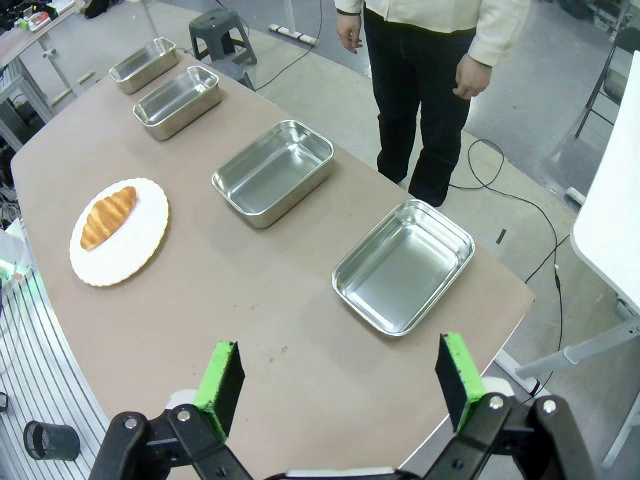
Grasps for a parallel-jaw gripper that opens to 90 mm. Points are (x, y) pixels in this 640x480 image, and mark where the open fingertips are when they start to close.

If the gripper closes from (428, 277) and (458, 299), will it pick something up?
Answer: Yes

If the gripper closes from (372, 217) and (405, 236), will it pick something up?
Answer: Yes

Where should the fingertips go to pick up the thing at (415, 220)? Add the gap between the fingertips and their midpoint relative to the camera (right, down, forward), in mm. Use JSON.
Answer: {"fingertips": [[427, 292], [443, 305]], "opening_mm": 30, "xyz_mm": [158, 72, 478]}

